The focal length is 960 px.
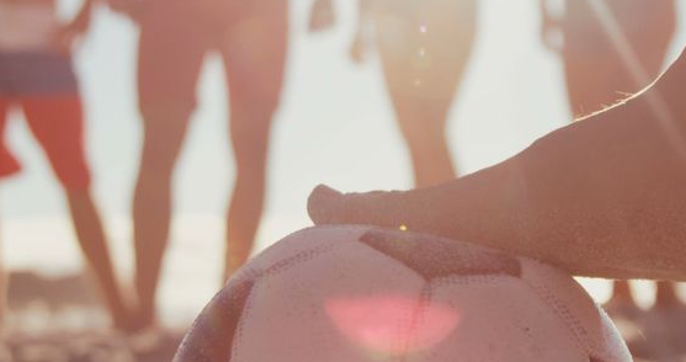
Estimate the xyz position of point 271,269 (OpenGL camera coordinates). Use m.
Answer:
(-0.11, -0.14, -1.50)

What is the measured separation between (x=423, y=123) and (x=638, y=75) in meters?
1.05

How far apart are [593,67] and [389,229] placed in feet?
9.13

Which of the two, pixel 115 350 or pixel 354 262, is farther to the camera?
pixel 115 350

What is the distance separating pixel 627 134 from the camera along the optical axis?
1604 mm

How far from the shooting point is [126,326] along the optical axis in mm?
4442

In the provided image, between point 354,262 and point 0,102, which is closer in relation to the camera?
point 354,262

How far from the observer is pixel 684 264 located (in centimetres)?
164

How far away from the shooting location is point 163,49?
3812 millimetres

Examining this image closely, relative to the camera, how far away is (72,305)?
53.2 feet

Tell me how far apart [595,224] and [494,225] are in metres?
0.17

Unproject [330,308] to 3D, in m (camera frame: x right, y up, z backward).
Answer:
(-0.02, -0.18, -1.38)

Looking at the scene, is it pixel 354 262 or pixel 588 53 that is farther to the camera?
pixel 588 53

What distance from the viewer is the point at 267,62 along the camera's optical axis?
3.83 metres

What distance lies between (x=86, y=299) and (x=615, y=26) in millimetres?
15774

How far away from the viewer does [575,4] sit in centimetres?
408

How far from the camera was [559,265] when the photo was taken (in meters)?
1.61

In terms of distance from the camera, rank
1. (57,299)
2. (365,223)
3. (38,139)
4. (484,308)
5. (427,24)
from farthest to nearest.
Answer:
(57,299), (38,139), (427,24), (365,223), (484,308)

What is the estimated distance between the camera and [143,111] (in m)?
3.89

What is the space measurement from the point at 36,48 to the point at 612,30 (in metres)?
2.60

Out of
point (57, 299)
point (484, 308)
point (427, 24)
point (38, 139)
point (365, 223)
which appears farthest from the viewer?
point (57, 299)

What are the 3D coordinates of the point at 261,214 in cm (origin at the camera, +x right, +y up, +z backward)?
(-33, -14, -403)

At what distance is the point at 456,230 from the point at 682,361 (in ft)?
5.44
